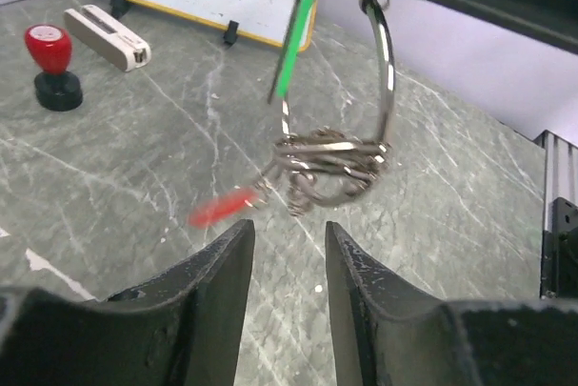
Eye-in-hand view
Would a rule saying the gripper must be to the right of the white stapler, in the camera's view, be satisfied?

yes

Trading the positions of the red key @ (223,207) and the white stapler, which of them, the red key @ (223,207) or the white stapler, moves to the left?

the red key

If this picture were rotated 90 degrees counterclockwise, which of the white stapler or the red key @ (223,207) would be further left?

the white stapler

